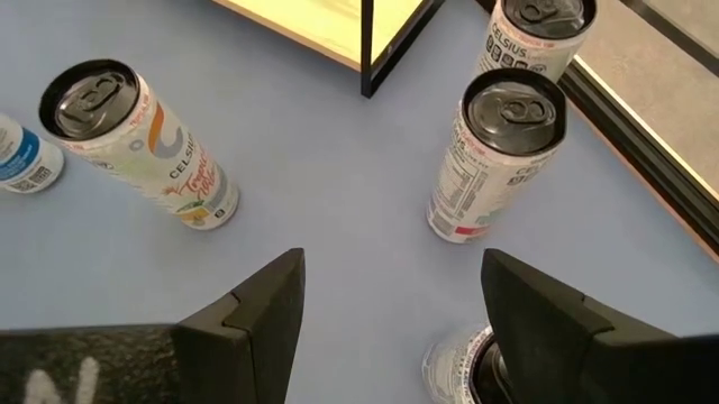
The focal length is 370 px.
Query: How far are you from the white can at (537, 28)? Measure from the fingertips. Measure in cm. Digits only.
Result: 17.8
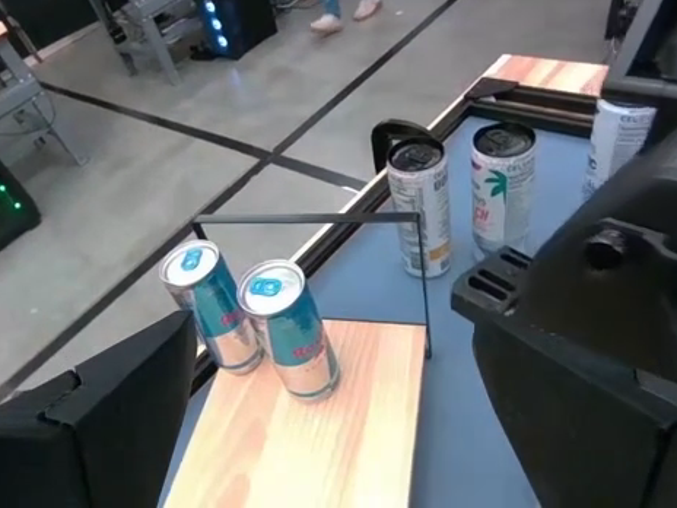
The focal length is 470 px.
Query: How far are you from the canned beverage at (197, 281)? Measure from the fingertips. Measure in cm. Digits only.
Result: 27.8
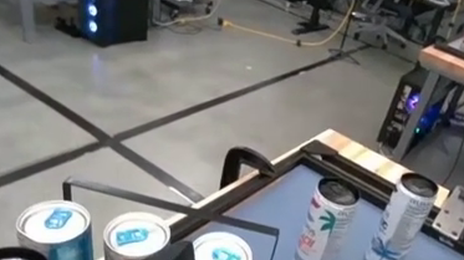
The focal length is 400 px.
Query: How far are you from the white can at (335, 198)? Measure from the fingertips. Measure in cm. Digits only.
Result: 37.4
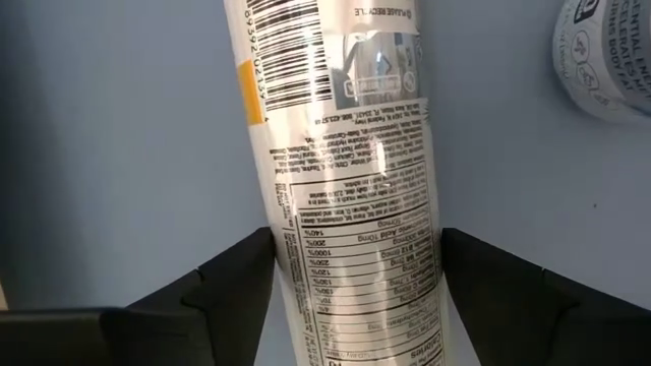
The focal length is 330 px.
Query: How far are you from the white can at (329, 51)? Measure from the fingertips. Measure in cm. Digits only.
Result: 6.2
